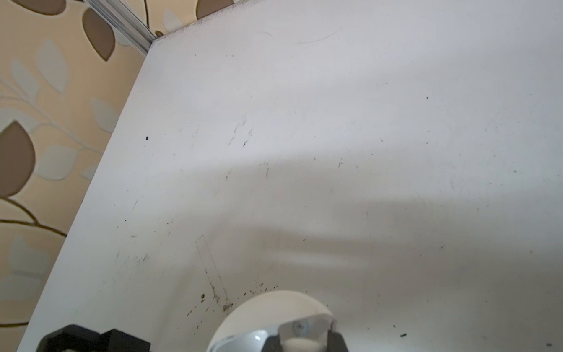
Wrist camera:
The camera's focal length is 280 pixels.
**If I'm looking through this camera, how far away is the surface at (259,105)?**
35.4 cm

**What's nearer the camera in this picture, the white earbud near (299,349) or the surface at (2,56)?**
the white earbud near (299,349)

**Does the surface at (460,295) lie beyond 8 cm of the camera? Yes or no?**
yes

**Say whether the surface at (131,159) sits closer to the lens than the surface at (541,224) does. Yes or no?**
no

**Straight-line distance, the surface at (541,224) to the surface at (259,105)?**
28.9 cm

